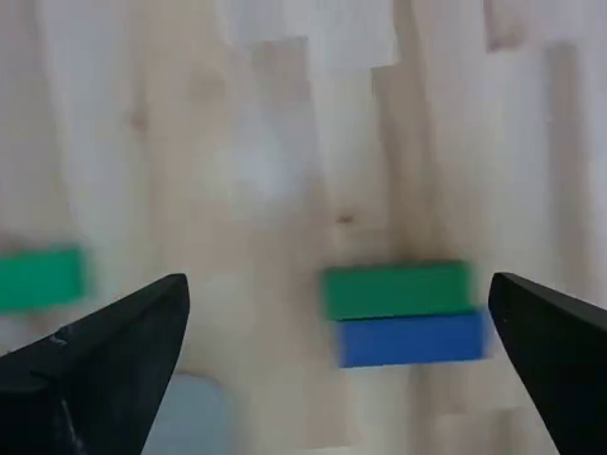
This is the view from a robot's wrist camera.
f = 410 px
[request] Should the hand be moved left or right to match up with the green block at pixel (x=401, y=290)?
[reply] Right
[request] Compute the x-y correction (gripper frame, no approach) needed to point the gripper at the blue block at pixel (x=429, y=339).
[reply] Right 4.7 centimetres; down 6.6 centimetres
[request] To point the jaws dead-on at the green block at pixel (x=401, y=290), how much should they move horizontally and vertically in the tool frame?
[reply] Right 3.3 centimetres; down 4.3 centimetres
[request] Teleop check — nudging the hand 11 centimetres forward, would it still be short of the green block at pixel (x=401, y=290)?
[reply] No
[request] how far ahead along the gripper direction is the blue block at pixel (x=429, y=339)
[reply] 7.0 centimetres
